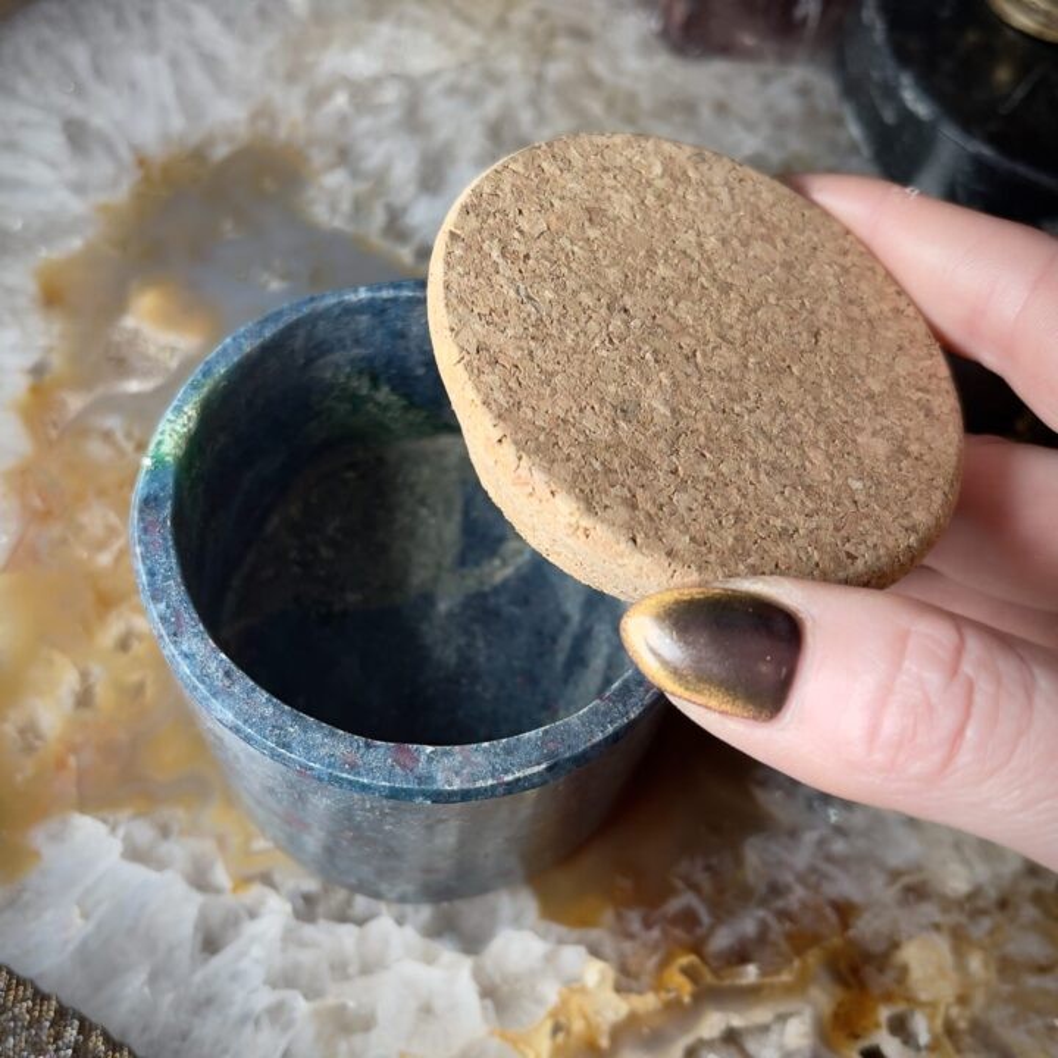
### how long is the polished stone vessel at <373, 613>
around 71 millimetres

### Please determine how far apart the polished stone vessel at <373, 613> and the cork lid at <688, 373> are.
Somewhere around 66 millimetres.

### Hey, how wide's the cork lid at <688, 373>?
Something like 56 millimetres.

